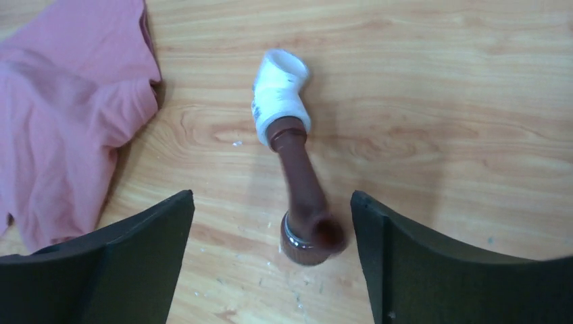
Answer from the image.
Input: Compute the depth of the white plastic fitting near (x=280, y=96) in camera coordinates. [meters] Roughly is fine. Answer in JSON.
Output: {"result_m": 0.20}
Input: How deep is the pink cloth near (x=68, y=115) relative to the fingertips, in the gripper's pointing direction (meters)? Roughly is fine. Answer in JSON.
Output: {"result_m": 0.14}
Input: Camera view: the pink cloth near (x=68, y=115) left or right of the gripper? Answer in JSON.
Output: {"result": "left"}
